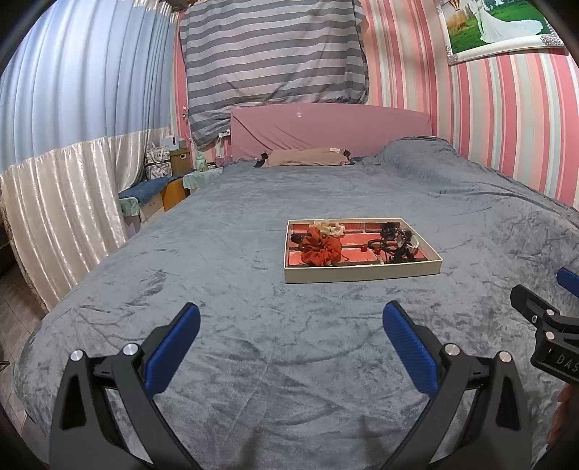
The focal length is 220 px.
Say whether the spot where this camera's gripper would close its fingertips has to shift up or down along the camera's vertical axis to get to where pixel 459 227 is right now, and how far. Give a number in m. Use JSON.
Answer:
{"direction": "up", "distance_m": 0.068}

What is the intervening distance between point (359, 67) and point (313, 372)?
89.54 inches

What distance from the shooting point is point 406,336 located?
83 millimetres

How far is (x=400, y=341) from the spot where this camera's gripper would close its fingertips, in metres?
0.069

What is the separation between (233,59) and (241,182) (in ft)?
4.779

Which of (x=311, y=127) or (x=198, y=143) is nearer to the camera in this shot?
(x=311, y=127)

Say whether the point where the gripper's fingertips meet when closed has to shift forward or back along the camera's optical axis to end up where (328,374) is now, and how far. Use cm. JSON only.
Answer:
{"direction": "forward", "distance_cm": 10.9}

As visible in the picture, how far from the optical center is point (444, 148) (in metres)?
1.435

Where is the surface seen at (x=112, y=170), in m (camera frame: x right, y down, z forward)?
(-1.312, -0.492, 1.193)

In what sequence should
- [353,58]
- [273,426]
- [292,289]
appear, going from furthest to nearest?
1. [353,58]
2. [292,289]
3. [273,426]

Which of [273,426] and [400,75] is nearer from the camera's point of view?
[273,426]

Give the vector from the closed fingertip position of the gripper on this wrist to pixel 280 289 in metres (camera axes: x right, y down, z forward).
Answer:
(-0.018, 0.061, 0.268)

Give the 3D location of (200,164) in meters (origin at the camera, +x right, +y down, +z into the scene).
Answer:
(-0.904, -0.735, 2.031)

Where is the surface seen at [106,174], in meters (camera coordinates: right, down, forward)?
(-1.308, -0.445, 1.136)

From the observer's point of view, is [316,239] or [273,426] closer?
[273,426]

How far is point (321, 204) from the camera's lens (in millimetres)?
827

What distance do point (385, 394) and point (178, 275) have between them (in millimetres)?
446

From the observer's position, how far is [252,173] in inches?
55.38

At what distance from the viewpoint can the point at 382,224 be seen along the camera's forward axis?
1.862ft

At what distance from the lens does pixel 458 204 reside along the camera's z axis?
71.5cm

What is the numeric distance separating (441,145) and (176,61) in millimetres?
2794

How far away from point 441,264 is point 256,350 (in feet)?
1.291

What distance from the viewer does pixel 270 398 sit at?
213 mm

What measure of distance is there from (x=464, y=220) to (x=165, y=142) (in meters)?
2.501

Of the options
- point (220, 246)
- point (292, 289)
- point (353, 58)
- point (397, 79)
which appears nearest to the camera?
point (292, 289)

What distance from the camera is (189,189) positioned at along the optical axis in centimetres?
195.2

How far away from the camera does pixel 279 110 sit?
6.047 ft
